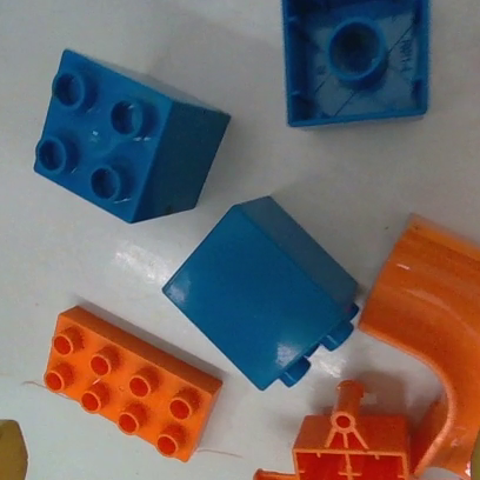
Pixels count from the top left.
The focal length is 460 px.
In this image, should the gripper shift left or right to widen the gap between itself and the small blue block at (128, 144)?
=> Right.
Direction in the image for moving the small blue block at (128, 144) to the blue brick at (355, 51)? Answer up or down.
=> Up.
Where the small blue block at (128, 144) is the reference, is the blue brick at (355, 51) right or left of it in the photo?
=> Right.
